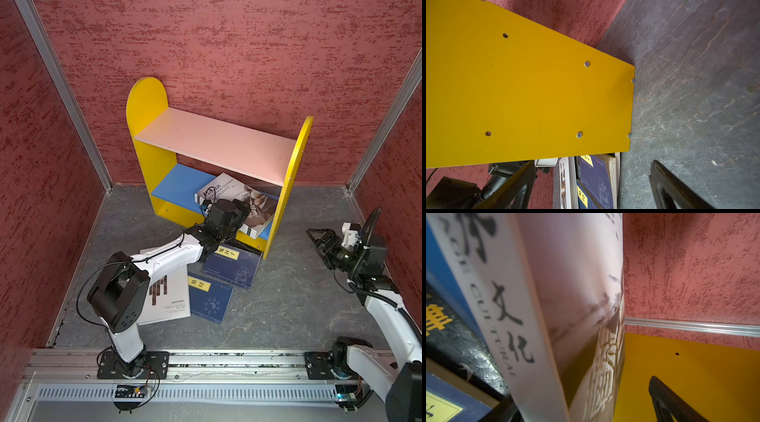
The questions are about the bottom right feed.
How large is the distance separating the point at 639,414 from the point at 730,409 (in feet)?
0.348

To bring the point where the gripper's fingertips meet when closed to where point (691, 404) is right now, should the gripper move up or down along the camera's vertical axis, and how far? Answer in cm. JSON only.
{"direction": "down", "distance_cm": 5.7}

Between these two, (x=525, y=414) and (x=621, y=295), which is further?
(x=621, y=295)

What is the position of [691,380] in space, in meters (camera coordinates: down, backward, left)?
(0.089, -0.174, -0.149)

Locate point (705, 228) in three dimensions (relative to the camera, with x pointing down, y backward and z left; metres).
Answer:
(-0.189, -0.270, -0.264)

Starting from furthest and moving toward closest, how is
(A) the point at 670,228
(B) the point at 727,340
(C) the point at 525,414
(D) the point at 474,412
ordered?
(B) the point at 727,340
(A) the point at 670,228
(D) the point at 474,412
(C) the point at 525,414

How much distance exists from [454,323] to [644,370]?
0.885 feet

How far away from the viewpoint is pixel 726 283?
0.365 m

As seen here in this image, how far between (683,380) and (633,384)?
0.245 ft

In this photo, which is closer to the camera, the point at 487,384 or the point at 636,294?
the point at 487,384

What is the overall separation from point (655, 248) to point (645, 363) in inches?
12.02

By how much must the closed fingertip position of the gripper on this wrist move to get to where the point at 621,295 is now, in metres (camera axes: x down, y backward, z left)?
(-0.079, -0.068, -0.041)

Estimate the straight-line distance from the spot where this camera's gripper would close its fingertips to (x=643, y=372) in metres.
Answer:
0.144

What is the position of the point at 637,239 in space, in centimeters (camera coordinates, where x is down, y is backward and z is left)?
(-20.7, -33.5, -12.9)

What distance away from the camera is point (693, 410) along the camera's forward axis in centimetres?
6.2

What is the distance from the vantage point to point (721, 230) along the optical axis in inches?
10.40

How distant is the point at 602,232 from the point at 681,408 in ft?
0.388

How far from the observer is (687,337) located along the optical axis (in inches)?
23.14

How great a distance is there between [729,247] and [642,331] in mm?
472

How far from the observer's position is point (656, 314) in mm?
618

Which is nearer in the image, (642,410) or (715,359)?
(642,410)

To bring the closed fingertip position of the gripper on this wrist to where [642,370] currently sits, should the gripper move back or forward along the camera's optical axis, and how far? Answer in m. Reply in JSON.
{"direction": "forward", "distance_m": 0.110}

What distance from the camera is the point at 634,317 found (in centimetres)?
71.6

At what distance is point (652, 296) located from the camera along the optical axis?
0.512 meters

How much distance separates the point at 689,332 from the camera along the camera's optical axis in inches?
23.36

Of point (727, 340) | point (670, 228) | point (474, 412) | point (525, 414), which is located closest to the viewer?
point (525, 414)

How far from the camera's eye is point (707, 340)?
0.550m
